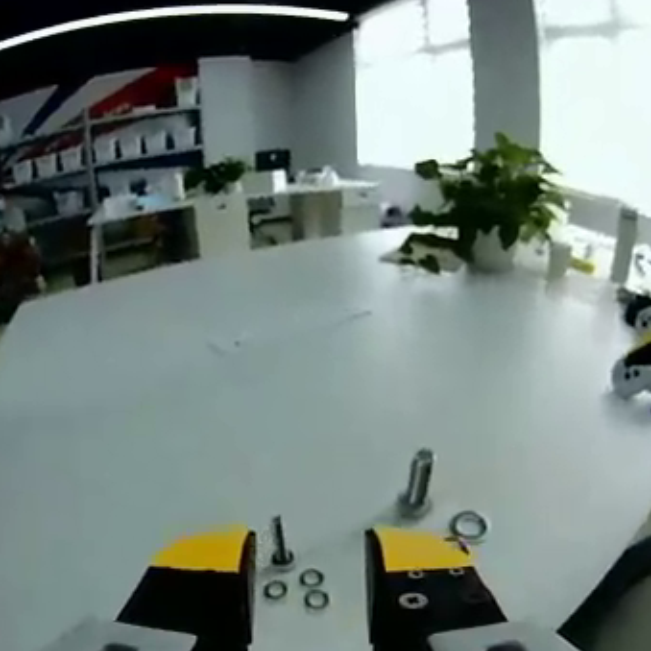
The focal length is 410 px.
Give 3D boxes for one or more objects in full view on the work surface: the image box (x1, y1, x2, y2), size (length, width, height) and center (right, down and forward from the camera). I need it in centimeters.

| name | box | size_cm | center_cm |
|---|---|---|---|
| metal bolt | [398, 447, 434, 518] | [2.5, 1.5, 6.6] | [8.1, 13.9, 32.7] |

